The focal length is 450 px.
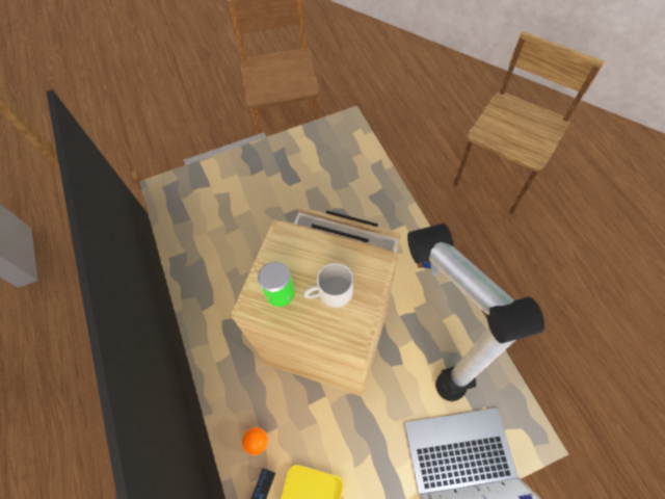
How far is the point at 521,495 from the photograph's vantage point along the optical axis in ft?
4.085

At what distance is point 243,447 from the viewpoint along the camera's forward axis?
1384 mm

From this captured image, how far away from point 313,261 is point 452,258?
14.36 inches

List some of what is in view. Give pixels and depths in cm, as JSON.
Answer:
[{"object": "can", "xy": [276, 284], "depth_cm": 101.7}, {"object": "mug", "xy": [334, 284], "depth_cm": 112.6}, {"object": "laptop", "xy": [463, 457], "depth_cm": 138.4}]

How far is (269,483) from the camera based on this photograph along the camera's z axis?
1.344 metres

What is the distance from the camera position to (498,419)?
1431 millimetres

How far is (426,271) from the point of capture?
1.682 metres

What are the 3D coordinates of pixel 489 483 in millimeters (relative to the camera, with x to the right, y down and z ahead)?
(465, 692, 1339)

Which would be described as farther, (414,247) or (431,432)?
(431,432)

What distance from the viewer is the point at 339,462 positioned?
55.30 inches

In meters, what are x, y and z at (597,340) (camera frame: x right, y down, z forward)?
(1.416, 0.485, 2.418)

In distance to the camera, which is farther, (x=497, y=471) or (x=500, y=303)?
(x=497, y=471)

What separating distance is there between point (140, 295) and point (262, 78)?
5.670 feet

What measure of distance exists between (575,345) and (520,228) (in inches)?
29.03

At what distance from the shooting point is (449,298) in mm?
1631

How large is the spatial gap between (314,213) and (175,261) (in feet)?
2.267

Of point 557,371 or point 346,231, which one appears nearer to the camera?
point 346,231

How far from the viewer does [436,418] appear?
1439mm
